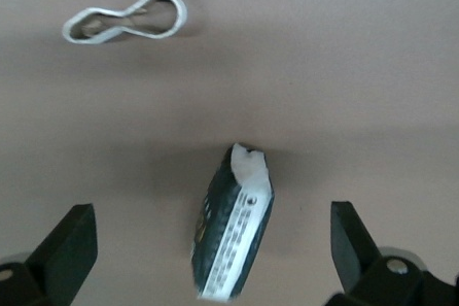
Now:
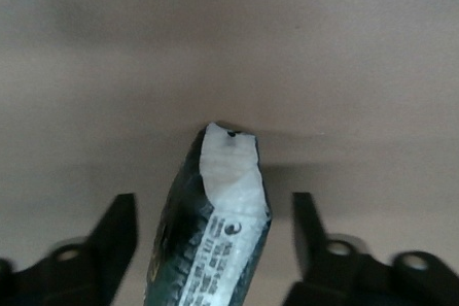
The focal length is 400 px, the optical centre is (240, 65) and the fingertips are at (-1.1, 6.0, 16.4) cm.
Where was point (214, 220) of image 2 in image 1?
[241, 194]
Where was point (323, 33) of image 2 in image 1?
[306, 87]
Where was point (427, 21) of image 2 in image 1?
[370, 80]
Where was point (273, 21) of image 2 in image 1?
[275, 79]
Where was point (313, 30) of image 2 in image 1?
[300, 85]
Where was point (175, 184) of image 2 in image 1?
[215, 177]
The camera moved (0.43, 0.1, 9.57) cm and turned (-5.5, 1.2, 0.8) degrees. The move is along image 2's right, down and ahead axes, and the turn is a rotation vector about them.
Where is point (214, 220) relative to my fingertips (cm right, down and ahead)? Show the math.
Same point in image 1: (241, 194)
Lens distortion: small
Corrected for the turn = (241, 194) rotated by (5.5, -1.2, -0.8) degrees = (234, 153)
Disparity in y = 153 - 220 = -67 px
Pixels from centre = 153 - 65 = 88 px
Depth = (focal length · move down - pixels from centre · move ahead) / disparity = (400 · 0.1 - 88 · 9.57) / (-67) = (40 - 842.16) / (-67) = -802.16 / (-67) = 12.0 cm
Right of the camera = (x - centre x) · depth / focal length = (214 - 240) · 12.0 / 400 = -0.8 cm
Down from the camera = (y - centre y) · depth / focal length = (220 - 65) · 12.0 / 400 = 4.7 cm
Offset = (right, down, depth) - fingertips = (-0.8, 4.7, 12.0) - (-1.1, 6.0, 16.4) = (0.3, -1.3, -4.4) cm
Would the fingertips close on that exact spot? maybe
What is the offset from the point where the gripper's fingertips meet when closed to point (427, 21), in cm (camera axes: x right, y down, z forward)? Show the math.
Same point in image 1: (370, 80)
Lens distortion: small
Corrected for the turn = (370, 80) rotated by (5.5, -1.2, -0.8) degrees = (361, 40)
Disparity in x = 361 - 427 = -66 px
Pixels from centre = 361 - 240 = 121 px
Depth = (focal length · move right - pixels from centre · move ahead) / disparity = (400 · 0.43 - 121 · 9.57) / (-66) = (172 - 1157.97) / (-66) = -985.97 / (-66) = 14.9 cm
Right of the camera = (x - centre x) · depth / focal length = (427 - 240) · 14.9 / 400 = 7.0 cm
Down from the camera = (y - centre y) · depth / focal length = (21 - 65) · 14.9 / 400 = -1.6 cm
Offset = (right, down, depth) - fingertips = (7.0, -1.6, 14.9) - (-1.1, 6.0, 16.4) = (8.1, -7.6, -1.5) cm
Would the fingertips close on that exact spot? no
